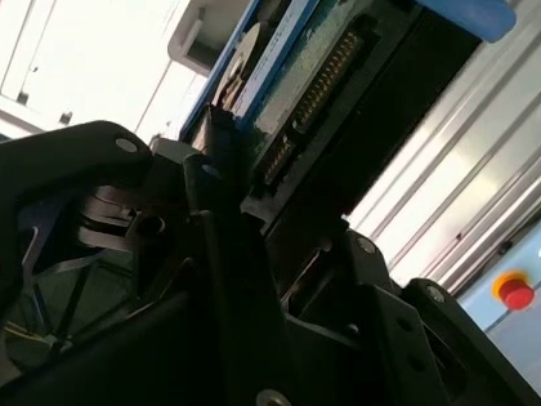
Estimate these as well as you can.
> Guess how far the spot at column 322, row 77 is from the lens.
11.5 centimetres or so.
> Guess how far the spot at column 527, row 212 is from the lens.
53.5 centimetres or so.
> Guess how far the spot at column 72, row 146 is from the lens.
9.9 centimetres or so.
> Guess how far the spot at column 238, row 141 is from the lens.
14.9 centimetres or so.
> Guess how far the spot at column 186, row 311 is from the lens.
8.3 centimetres or so.
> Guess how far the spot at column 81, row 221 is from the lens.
10.4 centimetres or so.
